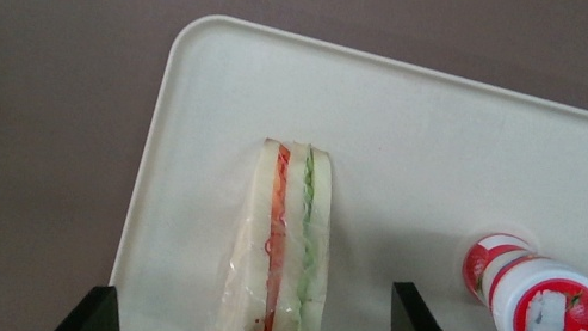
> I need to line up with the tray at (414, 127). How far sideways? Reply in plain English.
My estimate is 10.0 centimetres right.
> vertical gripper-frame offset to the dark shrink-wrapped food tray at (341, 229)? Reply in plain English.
There isn't a dark shrink-wrapped food tray in this view.
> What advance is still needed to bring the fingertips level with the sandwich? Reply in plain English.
Roughly 7.5 centimetres.
